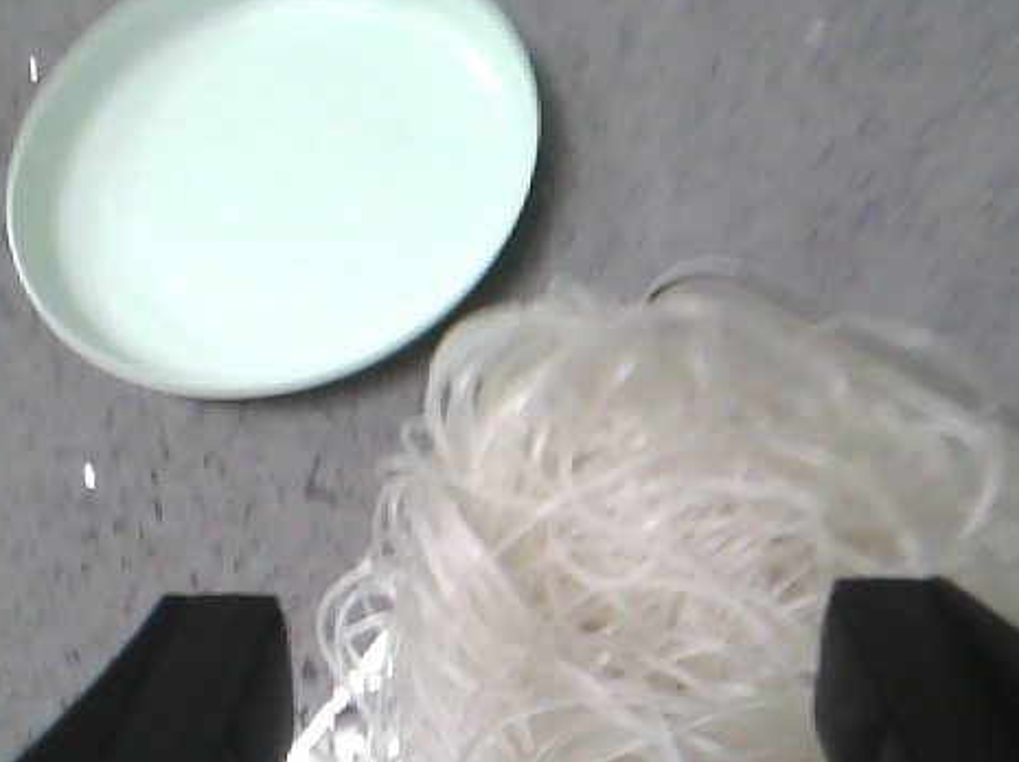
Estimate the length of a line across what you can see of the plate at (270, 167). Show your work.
Physical size: about 18.3 cm
Edges: (22, 282), (524, 51)
Size in pixels = sqrt((524 - 22)^2 + (282 - 51)^2) = 553 px
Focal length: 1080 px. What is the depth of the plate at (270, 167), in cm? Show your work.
Distance from the camera = focal length * physical size / size in pixels = 1080 * 18.3 / 553 = 35.7 cm
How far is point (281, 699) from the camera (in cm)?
10.0
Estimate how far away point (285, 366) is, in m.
0.349
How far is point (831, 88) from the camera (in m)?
0.372
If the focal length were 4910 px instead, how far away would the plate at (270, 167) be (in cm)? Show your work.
Distance from the camera = focal length * physical size / size in pixels = 4910 * 18.3 / 553 = 162.5 cm
